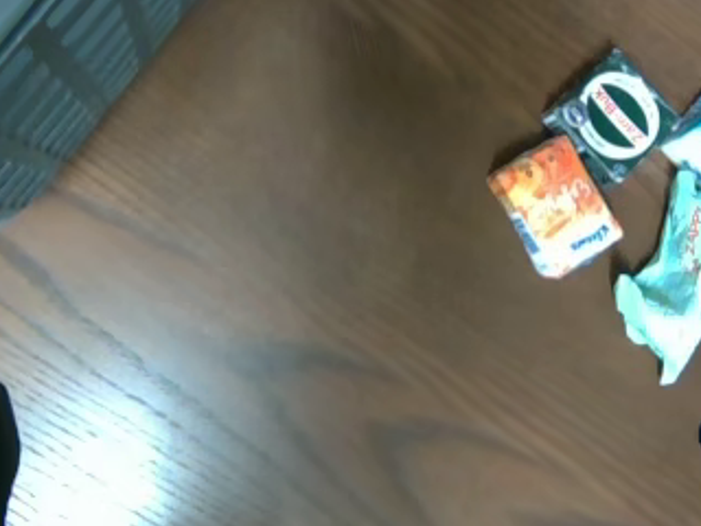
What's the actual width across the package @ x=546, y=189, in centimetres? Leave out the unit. 5.4
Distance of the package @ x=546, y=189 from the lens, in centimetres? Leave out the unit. 43.0
